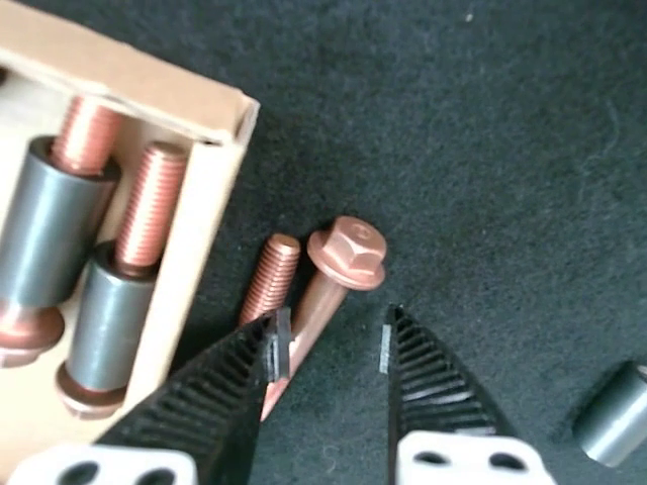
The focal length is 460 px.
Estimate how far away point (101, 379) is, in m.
0.139
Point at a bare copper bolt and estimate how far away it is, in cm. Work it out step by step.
Location: (281, 250)
Endpoints: (254, 276), (288, 288)
Size in pixels = √((288 − 254)² + (288 − 276)²) = 36 px
Physical size ≈ 1.2 cm
Depth = focal length × physical size ÷ size in pixels = 460 × 1.2 ÷ 36 = 15.3 cm
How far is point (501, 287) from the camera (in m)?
0.170
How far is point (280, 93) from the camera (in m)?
0.132
